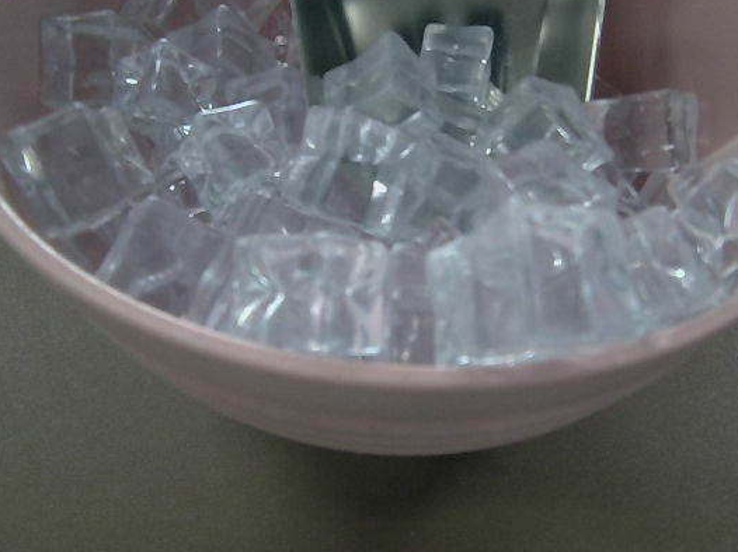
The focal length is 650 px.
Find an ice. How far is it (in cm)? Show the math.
Position in the image: (302, 293)
Opposite edges: (202, 276), (381, 302)
Span in pixels = √((381 - 202)² + (302 - 276)²) = 181 px
Actual span ≈ 4.2 cm
Distance from the camera = focal length · actual span / span in pixels = 650 · 4.2 / 181 = 15.1 cm
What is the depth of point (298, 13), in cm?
19.2
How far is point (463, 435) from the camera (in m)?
0.13
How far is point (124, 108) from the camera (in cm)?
17.1
